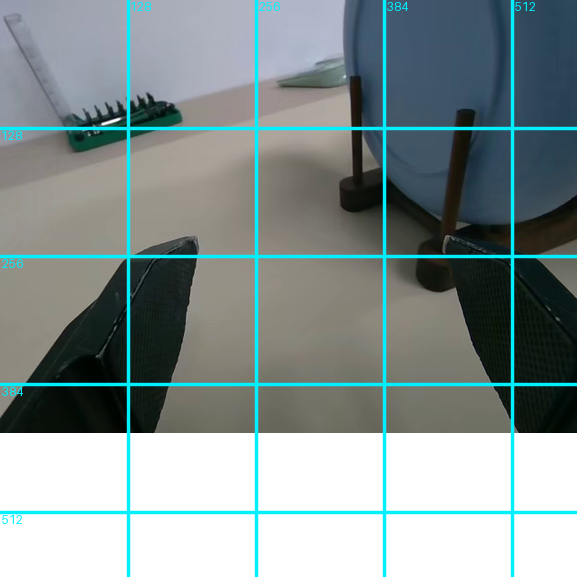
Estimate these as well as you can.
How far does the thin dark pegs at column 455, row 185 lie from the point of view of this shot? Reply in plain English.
Roughly 0.166 m.
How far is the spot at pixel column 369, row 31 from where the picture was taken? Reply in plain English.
0.202 m or so.
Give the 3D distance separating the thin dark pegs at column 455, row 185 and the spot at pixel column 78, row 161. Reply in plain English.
Somewhere around 0.436 m.
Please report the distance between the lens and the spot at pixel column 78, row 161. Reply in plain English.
That's 0.436 m.
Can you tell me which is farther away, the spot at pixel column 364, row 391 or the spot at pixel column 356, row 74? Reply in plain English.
My answer is the spot at pixel column 356, row 74.
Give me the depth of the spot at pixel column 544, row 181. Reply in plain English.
About 0.147 m.
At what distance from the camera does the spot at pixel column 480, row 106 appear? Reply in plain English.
Depth: 0.145 m.
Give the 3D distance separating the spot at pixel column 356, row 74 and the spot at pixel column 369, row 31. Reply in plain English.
They're about 0.028 m apart.
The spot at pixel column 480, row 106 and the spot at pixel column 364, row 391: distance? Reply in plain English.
About 0.124 m.
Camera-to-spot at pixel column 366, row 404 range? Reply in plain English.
About 0.132 m.
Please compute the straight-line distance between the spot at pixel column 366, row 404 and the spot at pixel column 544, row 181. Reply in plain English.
It comes to 0.117 m.
